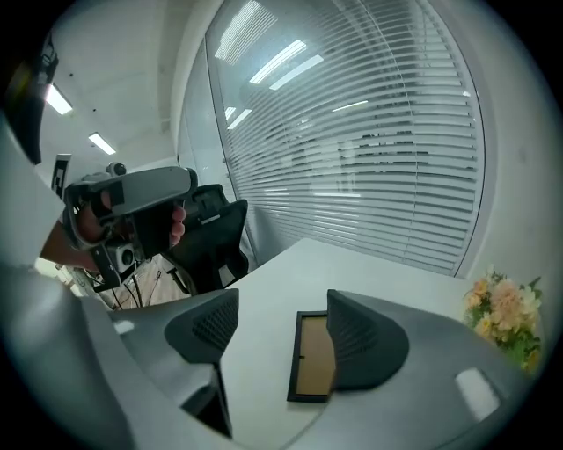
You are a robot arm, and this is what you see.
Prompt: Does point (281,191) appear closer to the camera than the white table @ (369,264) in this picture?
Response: No.

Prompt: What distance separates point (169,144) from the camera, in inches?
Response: Around 125.8 inches.

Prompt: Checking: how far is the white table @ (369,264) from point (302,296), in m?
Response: Around 0.209 meters.

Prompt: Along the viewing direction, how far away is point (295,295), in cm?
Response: Around 30.0 centimeters.

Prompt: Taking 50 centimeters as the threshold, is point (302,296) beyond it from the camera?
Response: No.

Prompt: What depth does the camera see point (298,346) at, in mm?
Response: Around 187 millimeters.

